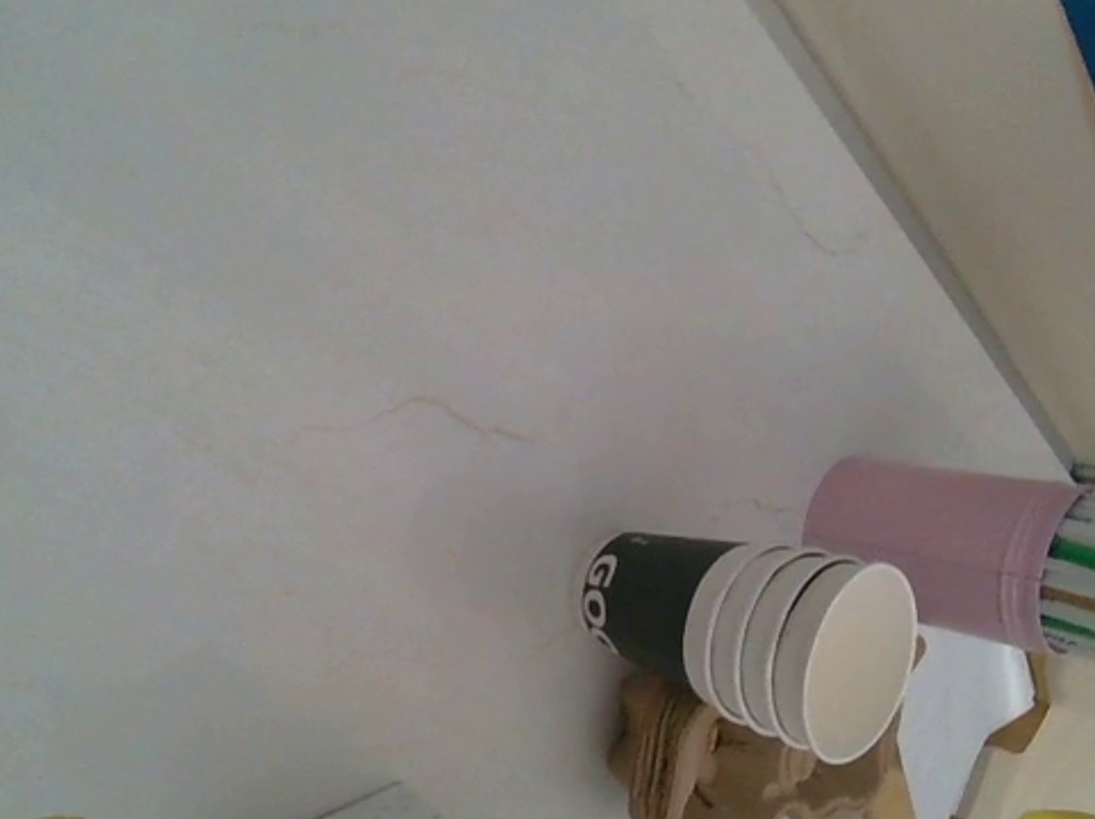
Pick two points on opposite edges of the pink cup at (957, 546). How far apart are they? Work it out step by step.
Physical size ~ 14.9 cm
Endpoints: (809, 513), (1040, 565)
Apparent size = sqrt((1040 - 809)**2 + (565 - 513)**2) = 237 px
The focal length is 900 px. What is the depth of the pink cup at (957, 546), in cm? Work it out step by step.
Distance = focal length * physical size / apparent size = 900 * 14.9 / 237 = 56.6 cm
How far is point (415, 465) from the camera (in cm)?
41.3
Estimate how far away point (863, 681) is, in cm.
39.2
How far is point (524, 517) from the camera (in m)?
0.457
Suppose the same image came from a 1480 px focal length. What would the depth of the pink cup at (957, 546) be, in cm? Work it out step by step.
Distance = focal length * physical size / apparent size = 1480 * 14.9 / 237 = 93.0 cm
